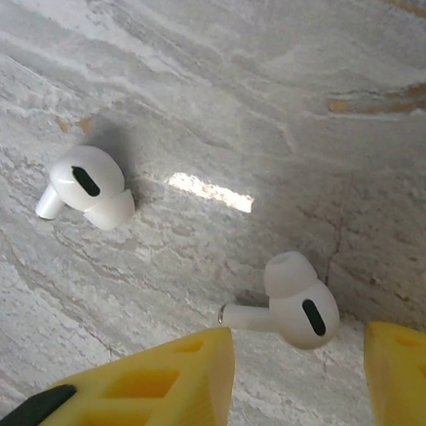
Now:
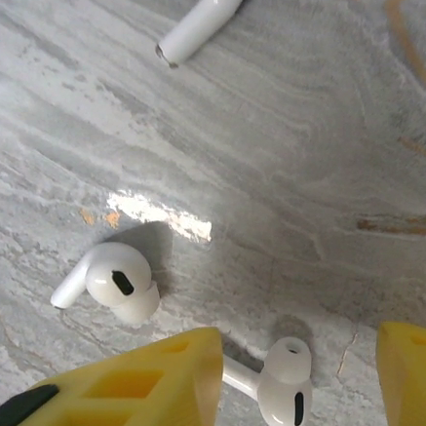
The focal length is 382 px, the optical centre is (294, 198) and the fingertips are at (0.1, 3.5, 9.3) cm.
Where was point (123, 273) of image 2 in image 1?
[84, 169]
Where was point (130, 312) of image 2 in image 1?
[103, 217]
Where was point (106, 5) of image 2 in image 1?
out of view
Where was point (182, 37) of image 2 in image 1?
out of view
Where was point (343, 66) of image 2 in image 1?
out of view
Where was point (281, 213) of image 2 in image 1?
[245, 100]
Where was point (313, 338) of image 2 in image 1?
[293, 248]
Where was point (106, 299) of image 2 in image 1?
[77, 203]
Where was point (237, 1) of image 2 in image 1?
out of view
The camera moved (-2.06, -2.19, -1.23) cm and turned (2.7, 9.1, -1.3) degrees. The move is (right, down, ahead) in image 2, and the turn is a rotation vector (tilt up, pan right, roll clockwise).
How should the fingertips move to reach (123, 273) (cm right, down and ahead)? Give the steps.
Match in image 1: (84, 169)
Lens distortion: small
Corrected for the turn = (84, 169) rotated by (-2.7, -9.1, 1.3) degrees = (-2, 179)
Disparity in x = -2 − 123 = -125 px
Pixels from centre = -2 − 294 = -296 px
Depth = (focal length × move right − pixels from centre × move ahead) / disparity = (382 × (-2.06) − (-296) × (-1.23)) / (-125) = (-786.92 − 364.08) / (-125) = -1151 / (-125) = 9.2 cm
Right of the camera = (x − centre x) × depth / focal length = (123 − 294) × 9.2 / 382 = -4.1 cm
Down from the camera = (y − centre y) × depth / focal length = (273 − 198) × 9.2 / 382 = 1.8 cm
From the fingertips = (right, down, depth) − fingertips = (-4.1, 1.8, 9.2) − (0.1, 3.5, 9.3) = (-4.2, -1.7, -0.1) cm
Between the fingers? maybe
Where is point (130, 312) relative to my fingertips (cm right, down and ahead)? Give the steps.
Match in image 1: (103, 217)
Lens distortion: small
Corrected for the turn = (103, 217) rotated by (-2.7, -9.1, 1.3) degrees = (18, 232)
Disparity in x = 18 − 130 = -112 px
Pixels from centre = 18 − 294 = -276 px
Depth = (focal length × move right − pixels from centre × move ahead) / disparity = (382 × (-2.06) − (-276) × (-1.23)) / (-112) = (-786.92 − 339.48) / (-112) = -1126.4 / (-112) = 10.1 cm
Right of the camera = (x − centre x) × depth / focal length = (130 − 294) × 10.1 / 382 = -4.3 cm
Down from the camera = (y − centre y) × depth / focal length = (312 − 198) × 10.1 / 382 = 3.0 cm
From the fingertips = (right, down, depth) − fingertips = (-4.3, 3.0, 10.1) − (0.1, 3.5, 9.3) = (-4.4, -0.5, 0.8) cm
Between the fingers? maybe
